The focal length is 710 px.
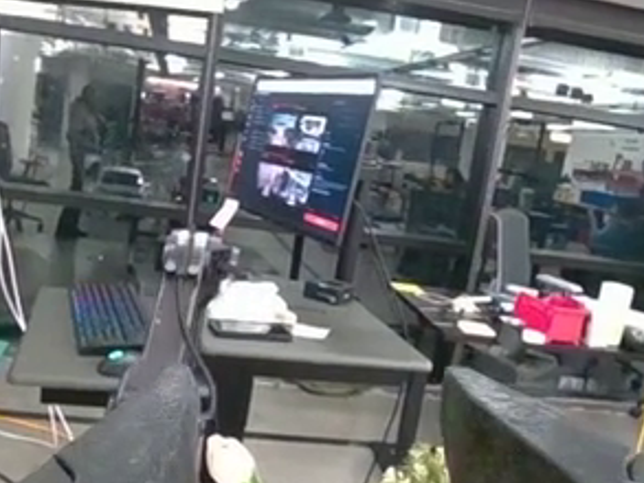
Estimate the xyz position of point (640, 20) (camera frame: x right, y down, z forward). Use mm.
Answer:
(1607, -1119, 3804)

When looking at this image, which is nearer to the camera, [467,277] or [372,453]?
[372,453]

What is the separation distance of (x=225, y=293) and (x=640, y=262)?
3173mm

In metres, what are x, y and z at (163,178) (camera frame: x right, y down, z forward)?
(-0.817, -0.319, 3.620)

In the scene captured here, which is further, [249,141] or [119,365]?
[249,141]

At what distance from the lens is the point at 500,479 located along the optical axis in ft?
0.281

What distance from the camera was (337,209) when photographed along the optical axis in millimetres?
1318

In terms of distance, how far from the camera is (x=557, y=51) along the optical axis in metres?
3.768

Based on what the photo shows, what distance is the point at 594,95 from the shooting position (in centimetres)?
384.2

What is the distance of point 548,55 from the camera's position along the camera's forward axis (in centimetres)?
376.3

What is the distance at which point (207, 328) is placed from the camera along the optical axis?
4.513ft

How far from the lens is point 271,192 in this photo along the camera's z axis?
155.0cm

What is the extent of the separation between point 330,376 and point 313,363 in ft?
0.161

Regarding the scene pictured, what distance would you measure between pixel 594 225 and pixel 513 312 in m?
1.503

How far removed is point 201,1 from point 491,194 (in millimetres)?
1748

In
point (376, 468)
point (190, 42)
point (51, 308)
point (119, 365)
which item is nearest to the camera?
point (119, 365)

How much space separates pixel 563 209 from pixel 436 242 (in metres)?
0.707

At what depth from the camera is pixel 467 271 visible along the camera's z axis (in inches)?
151.61

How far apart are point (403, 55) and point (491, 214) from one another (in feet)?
2.963

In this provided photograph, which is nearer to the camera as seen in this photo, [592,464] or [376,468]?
[592,464]

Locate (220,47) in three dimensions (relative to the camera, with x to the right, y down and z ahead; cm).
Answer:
(-50.3, -95.0, 350.5)

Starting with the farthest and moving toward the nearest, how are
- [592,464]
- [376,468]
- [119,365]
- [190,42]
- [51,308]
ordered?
[190,42] > [376,468] > [51,308] > [119,365] > [592,464]

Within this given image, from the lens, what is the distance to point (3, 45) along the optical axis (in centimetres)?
338.0
